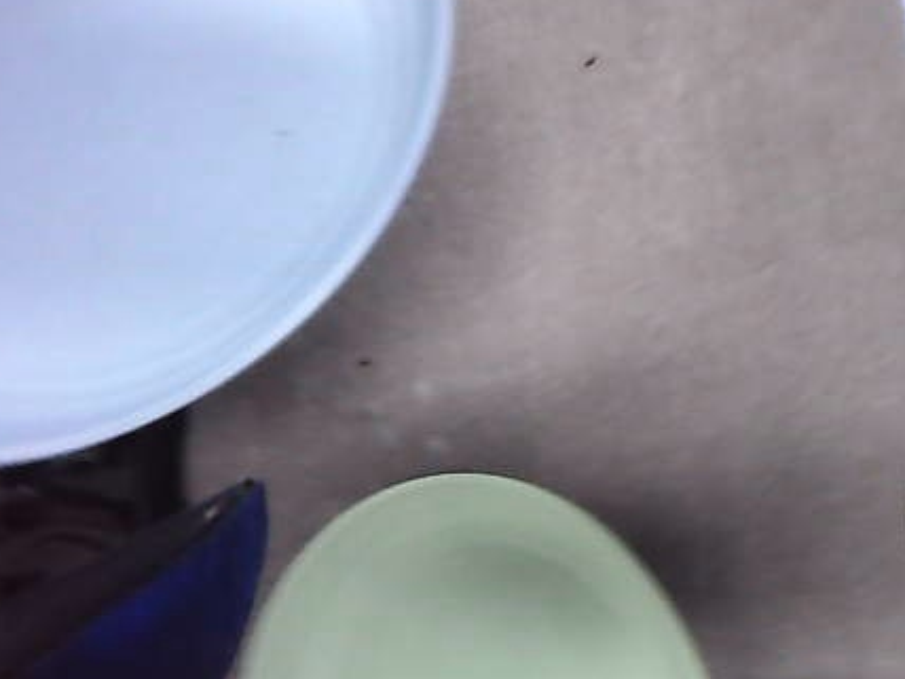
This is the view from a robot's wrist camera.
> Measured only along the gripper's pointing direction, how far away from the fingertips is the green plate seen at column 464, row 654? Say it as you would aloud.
one hundred eighty-eight millimetres
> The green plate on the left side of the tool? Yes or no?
yes
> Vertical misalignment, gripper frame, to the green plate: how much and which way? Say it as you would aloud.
down one hundred eighty-three millimetres
